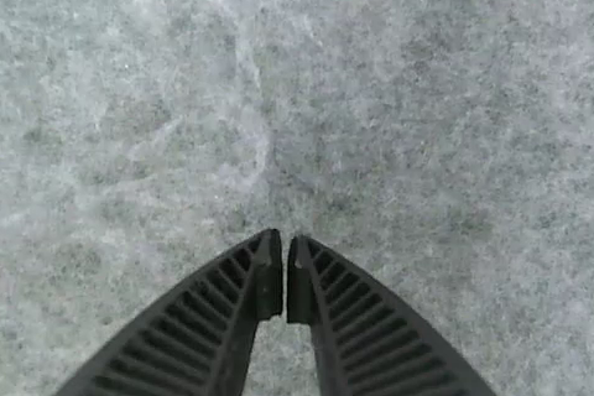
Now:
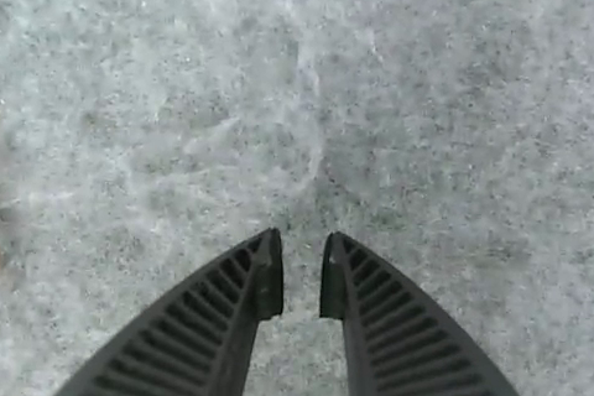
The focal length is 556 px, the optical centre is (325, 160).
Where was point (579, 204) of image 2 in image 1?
[537, 168]
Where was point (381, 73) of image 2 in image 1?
[322, 58]
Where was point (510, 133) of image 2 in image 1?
[459, 103]
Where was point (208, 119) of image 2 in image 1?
[151, 123]
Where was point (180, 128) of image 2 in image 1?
[123, 135]
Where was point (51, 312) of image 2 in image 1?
[15, 335]
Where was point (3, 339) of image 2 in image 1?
out of view
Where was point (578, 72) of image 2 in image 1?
[523, 34]
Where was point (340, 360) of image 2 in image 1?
[310, 351]
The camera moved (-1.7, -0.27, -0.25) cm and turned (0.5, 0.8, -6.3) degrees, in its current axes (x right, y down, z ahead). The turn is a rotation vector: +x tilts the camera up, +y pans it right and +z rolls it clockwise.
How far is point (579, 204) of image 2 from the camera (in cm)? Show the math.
In image 1: (537, 168)
Lens distortion: small
With the camera's turn undone = (537, 168) rotated by (-0.5, -0.8, 6.3) degrees = (526, 195)
Disparity in x = 526 - 579 = -53 px
Pixels from centre = 526 - 325 = 201 px
Depth = (focal length × move right - pixels from centre × move ahead) / disparity = (556 × (-1.7) - 201 × (-0.25)) / (-53) = (-945.2 - (-50.25)) / (-53) = -894.95 / (-53) = 16.9 cm
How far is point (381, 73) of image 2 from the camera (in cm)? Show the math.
In image 1: (322, 58)
Lens distortion: small
With the camera's turn undone = (322, 58) rotated by (-0.5, -0.8, 6.3) degrees = (325, 63)
Disparity in x = 325 - 381 = -56 px
Pixels from centre = 325 - 325 = 0 px
Depth = (focal length × move right - pixels from centre × move ahead) / disparity = (556 × (-1.7) - 0 × (-0.25)) / (-56) = (-945.2 - 0) / (-56) = -945.2 / (-56) = 16.9 cm
